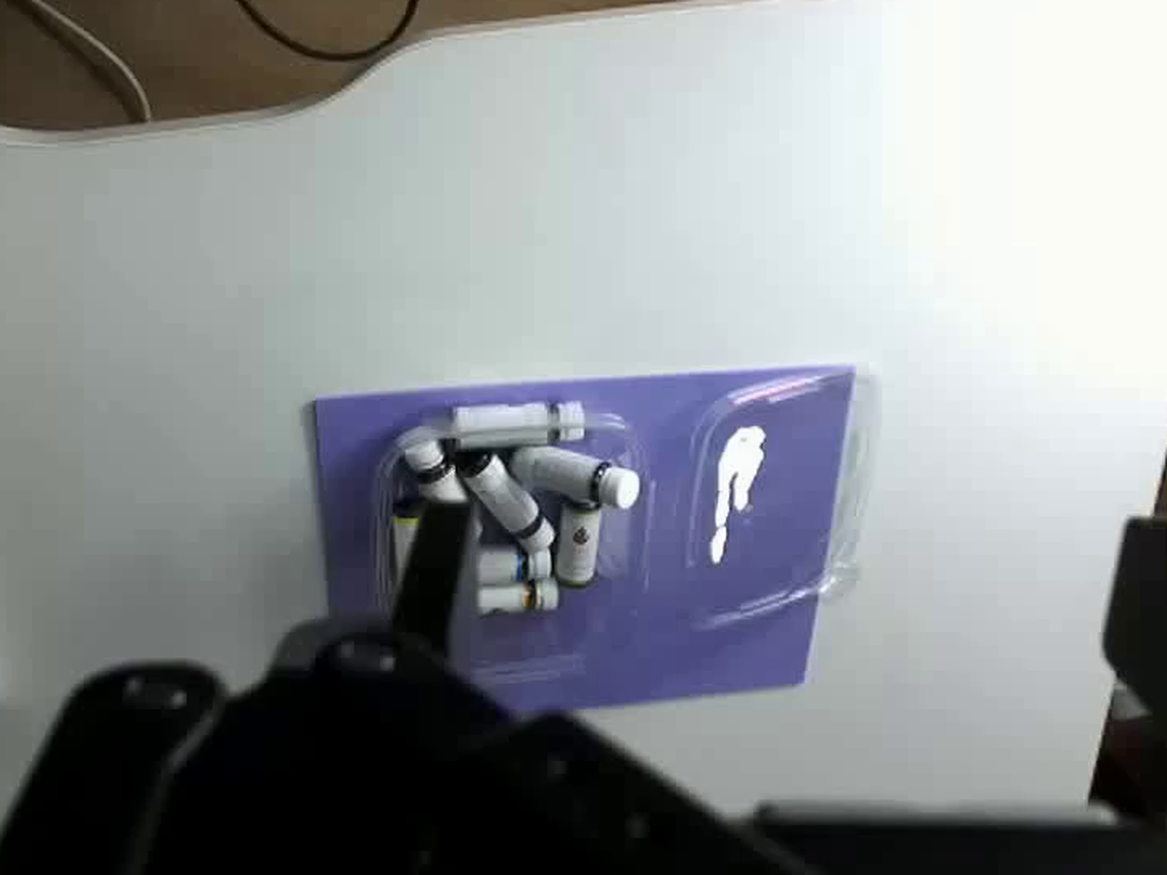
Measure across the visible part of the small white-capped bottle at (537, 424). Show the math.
Real size ≈ 7.6 cm
Edge pixels: (451, 428), (584, 422)
Apparent size = √((584 - 451)² + (428 - 422)²) = 133 px
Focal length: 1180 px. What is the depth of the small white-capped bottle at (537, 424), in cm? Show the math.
Distance = focal length · real size / apparent size = 1180 · 7.6 / 133 = 67.4 cm
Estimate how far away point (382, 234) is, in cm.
61.5
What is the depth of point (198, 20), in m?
1.379
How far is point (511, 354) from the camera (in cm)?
66.8
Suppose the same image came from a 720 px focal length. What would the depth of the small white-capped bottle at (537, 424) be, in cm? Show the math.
Distance = focal length · real size / apparent size = 720 · 7.6 / 133 = 41.1 cm
